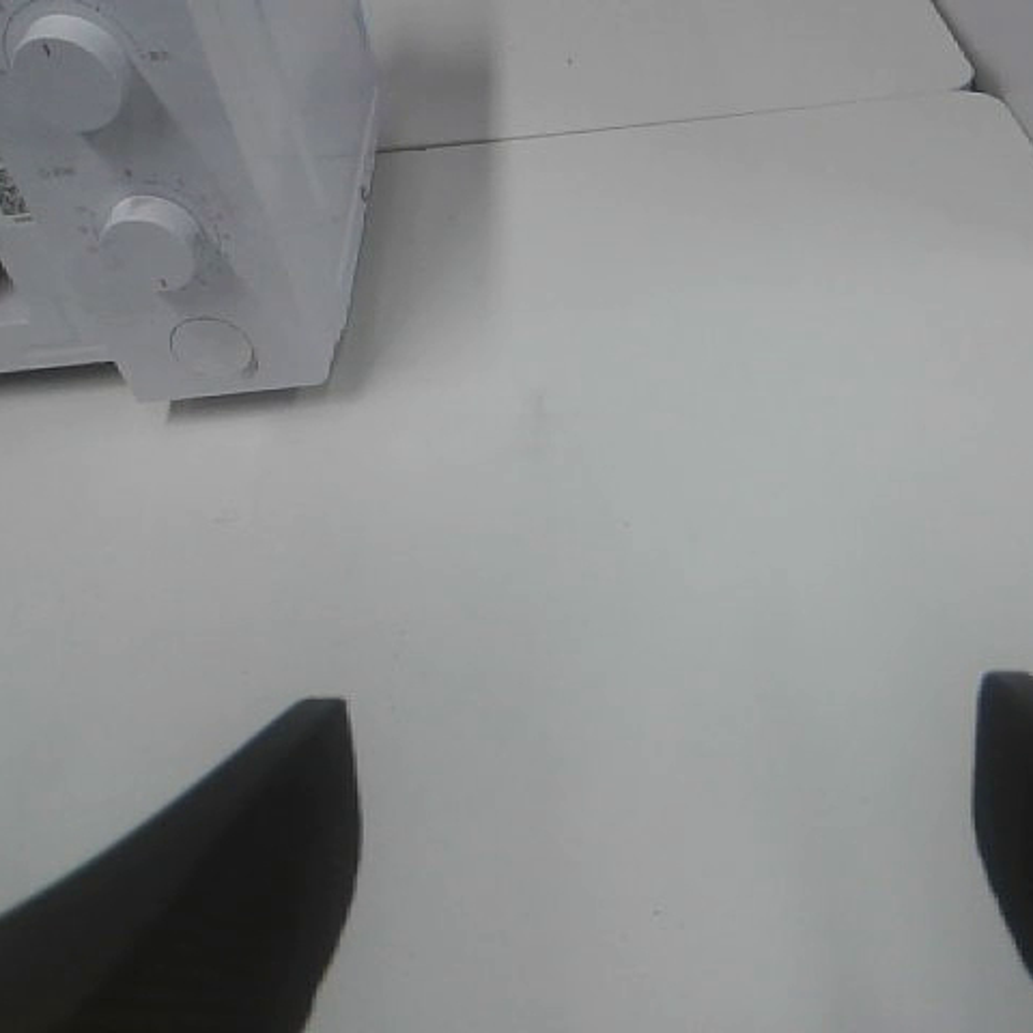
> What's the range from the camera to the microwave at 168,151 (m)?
0.428 meters
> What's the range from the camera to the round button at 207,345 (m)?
0.498 meters
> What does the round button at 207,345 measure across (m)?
0.035 meters
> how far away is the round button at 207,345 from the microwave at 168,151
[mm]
98 millimeters
